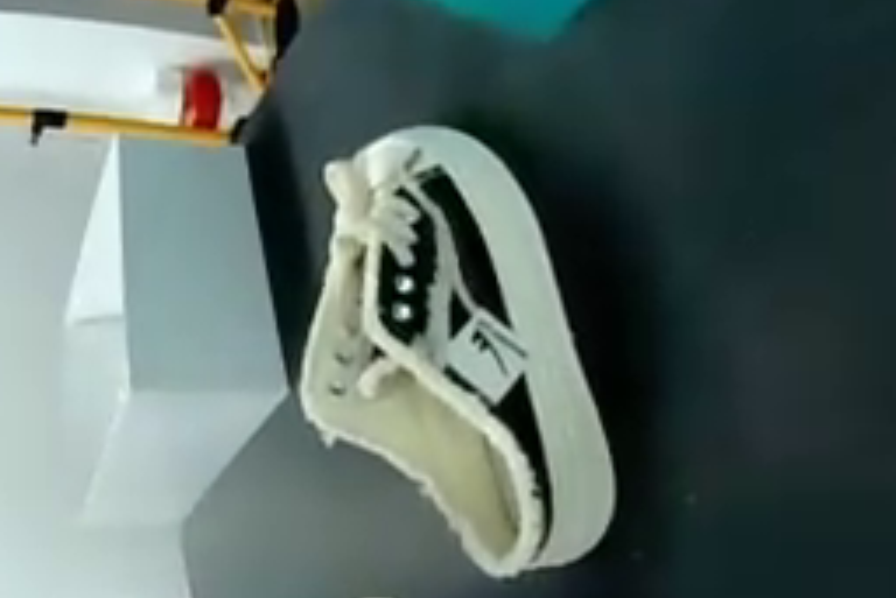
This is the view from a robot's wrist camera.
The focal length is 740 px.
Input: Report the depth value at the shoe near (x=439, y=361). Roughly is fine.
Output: roughly 32 centimetres
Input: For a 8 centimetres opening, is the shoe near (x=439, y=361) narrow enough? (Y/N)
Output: N
